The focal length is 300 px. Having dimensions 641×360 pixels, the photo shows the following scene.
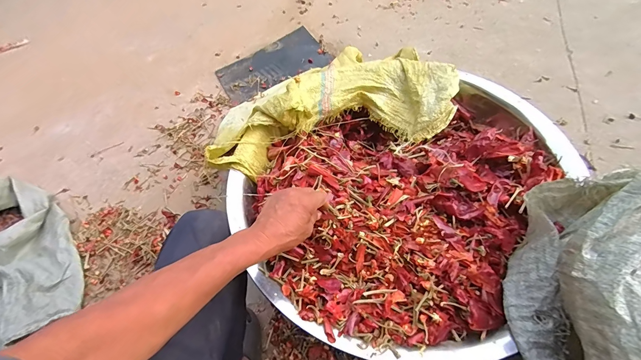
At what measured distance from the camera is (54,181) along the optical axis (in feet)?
3.637

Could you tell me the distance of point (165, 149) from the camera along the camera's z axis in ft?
3.848

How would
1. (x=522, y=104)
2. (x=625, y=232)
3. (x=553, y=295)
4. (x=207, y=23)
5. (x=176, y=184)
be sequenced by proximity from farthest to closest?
(x=207, y=23), (x=176, y=184), (x=522, y=104), (x=553, y=295), (x=625, y=232)

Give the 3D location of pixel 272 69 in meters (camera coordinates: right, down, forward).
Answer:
(-0.235, -0.539, 1.471)

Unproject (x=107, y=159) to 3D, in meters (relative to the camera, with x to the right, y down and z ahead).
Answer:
(-0.806, -0.078, 1.143)

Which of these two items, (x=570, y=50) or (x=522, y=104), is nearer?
(x=522, y=104)

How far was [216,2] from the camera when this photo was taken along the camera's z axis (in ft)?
6.335

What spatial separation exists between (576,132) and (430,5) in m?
1.063

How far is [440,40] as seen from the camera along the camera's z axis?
1.491 m

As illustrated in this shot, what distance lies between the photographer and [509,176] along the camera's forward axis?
0.599 metres

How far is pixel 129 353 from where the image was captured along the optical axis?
0.300 m

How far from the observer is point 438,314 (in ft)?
1.399

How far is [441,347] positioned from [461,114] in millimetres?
540

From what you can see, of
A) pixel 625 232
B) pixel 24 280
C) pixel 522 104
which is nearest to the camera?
pixel 625 232

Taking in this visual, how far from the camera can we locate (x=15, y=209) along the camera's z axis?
0.981m

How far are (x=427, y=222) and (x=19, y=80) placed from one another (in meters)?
1.813

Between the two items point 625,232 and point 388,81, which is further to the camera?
point 388,81

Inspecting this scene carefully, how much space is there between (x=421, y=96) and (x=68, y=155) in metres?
1.318

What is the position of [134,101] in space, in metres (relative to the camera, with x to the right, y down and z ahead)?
(-0.800, -0.340, 1.298)

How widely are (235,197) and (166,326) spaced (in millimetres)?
284

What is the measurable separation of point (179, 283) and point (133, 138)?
42.35 inches

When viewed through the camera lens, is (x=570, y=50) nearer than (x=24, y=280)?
No

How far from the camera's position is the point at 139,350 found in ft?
1.012
